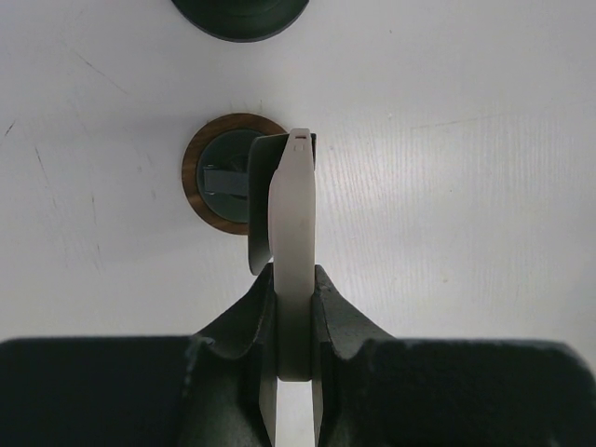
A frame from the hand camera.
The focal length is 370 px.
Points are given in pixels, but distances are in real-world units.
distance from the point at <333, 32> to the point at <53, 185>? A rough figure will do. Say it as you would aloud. Nine inches.
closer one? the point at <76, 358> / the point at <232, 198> The point at <76, 358>.
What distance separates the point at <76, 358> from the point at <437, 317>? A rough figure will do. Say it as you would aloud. Fourteen inches.
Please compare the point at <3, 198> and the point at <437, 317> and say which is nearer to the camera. The point at <3, 198>.
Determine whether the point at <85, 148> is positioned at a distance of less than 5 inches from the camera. Nope.
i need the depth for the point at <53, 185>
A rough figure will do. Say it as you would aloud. Eleven inches.
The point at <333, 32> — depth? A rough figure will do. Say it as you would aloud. Eleven inches.
